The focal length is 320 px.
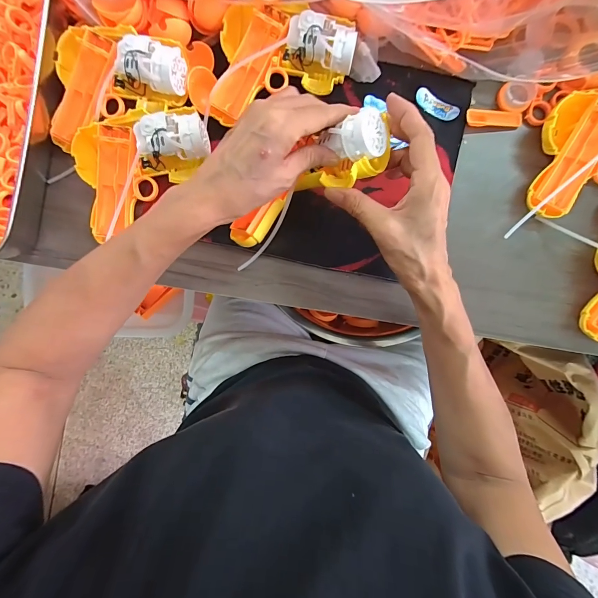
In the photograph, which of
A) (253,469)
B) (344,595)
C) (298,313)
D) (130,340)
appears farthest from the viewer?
(130,340)

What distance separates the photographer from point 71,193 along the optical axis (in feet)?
1.22

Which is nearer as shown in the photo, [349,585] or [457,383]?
[349,585]

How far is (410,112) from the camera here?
24.6 centimetres

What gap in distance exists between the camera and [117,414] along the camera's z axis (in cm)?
105.0

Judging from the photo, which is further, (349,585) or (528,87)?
(528,87)

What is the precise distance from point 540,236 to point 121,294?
1.351 feet

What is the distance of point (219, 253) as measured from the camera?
35.5 cm

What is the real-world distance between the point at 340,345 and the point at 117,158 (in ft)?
1.25

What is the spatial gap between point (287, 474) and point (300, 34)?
38.8 cm

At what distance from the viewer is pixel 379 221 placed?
0.842 feet

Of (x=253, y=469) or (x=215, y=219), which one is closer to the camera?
(x=253, y=469)

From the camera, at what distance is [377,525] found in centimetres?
18.7

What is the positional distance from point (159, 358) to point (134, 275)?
2.951 feet

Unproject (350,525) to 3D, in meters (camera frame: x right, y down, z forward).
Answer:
(0.029, 0.128, 0.184)

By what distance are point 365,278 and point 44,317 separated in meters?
0.28

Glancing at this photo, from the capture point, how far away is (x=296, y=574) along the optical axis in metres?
0.15

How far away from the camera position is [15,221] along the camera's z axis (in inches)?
12.14

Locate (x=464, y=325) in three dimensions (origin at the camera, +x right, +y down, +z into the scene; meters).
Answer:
(0.139, 0.022, 0.272)

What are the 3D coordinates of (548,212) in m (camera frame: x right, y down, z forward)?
(0.259, -0.090, 0.336)

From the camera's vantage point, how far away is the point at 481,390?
0.28 metres

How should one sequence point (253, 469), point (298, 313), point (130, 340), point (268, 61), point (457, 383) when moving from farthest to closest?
point (130, 340) > point (298, 313) > point (268, 61) > point (457, 383) > point (253, 469)

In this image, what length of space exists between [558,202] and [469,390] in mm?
222
